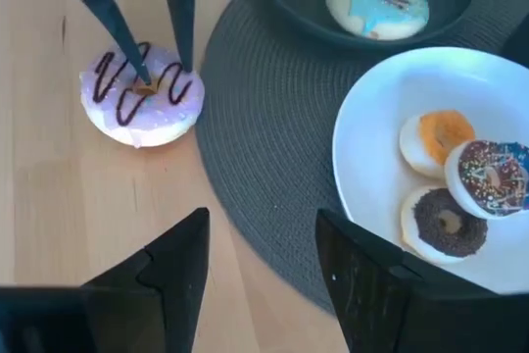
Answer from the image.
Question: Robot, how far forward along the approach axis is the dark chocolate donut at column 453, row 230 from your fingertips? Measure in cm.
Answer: 7.2 cm

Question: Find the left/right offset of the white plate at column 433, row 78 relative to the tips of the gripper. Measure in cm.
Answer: Right by 14.9 cm

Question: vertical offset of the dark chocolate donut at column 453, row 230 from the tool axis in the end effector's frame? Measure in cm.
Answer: Down by 4.3 cm

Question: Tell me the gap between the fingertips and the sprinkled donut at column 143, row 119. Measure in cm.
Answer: 13.1 cm

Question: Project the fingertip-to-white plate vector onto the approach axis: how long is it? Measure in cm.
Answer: 17.1 cm

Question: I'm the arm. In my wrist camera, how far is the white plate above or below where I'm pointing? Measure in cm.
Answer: Up by 4.0 cm

